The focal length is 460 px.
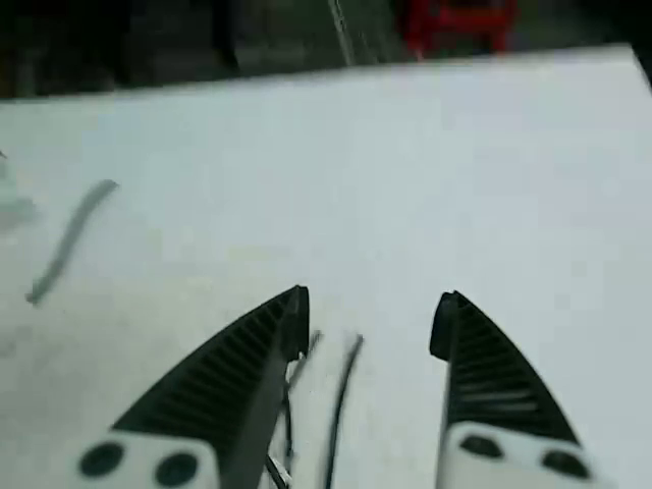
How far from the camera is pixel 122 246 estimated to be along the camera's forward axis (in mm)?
394

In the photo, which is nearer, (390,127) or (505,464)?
(505,464)

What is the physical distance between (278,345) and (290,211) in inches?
12.70

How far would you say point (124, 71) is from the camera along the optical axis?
1.487 m

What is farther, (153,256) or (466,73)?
(466,73)

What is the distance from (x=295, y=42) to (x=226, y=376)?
168.5 centimetres

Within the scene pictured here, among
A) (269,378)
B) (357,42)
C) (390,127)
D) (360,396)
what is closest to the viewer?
(269,378)

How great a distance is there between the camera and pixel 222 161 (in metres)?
0.440

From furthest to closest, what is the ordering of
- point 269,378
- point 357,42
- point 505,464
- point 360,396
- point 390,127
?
point 357,42, point 390,127, point 360,396, point 269,378, point 505,464

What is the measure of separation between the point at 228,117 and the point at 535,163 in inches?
12.44

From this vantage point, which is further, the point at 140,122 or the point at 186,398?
the point at 140,122

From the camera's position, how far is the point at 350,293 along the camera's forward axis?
0.394m

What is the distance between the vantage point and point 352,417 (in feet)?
1.144

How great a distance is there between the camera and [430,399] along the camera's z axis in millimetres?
359

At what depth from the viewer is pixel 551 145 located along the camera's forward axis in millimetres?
485

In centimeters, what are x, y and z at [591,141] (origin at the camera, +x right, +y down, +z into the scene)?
(27.3, -11.1, 49.3)

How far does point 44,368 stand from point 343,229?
261 mm

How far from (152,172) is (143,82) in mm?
1232

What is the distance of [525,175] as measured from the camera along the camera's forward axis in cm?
46.5

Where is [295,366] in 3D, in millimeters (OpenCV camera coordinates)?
(-32, 96, 362)

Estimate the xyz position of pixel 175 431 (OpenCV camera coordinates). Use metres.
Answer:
(-0.027, 0.032, 0.079)

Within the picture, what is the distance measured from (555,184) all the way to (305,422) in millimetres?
333

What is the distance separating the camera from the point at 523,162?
0.472 m
